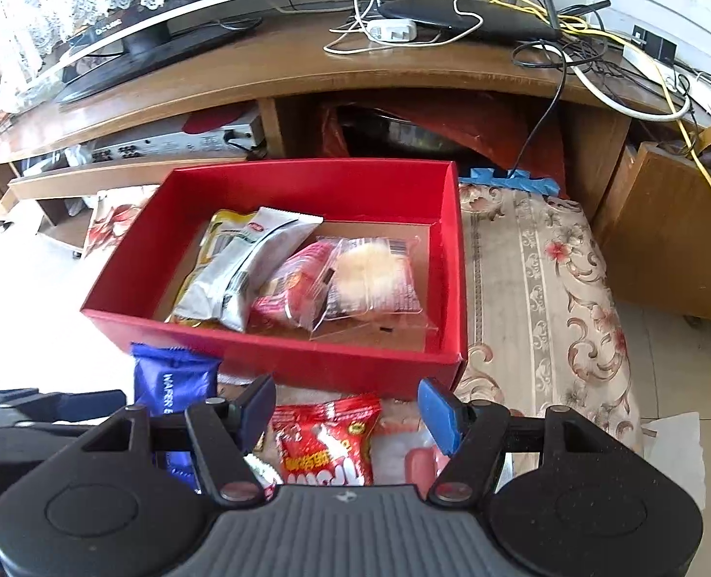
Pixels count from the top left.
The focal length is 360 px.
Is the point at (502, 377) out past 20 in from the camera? no
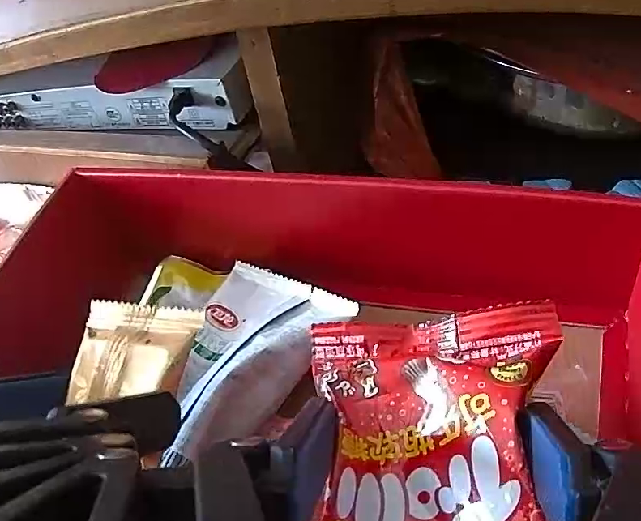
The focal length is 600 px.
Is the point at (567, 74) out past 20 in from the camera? no
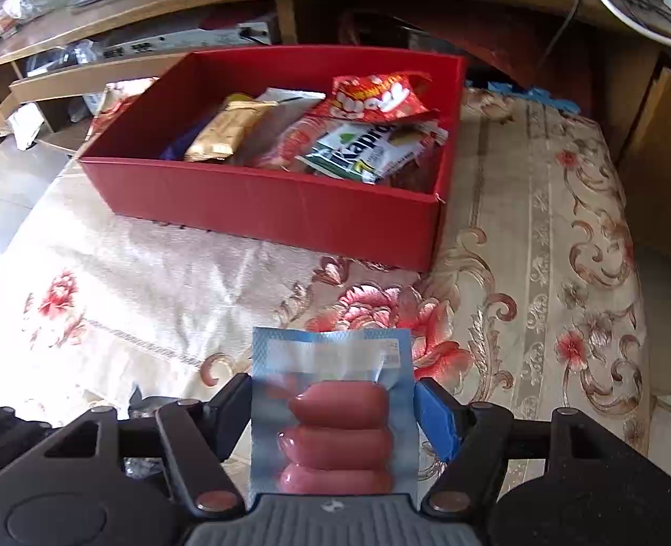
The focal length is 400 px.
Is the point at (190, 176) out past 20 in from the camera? no
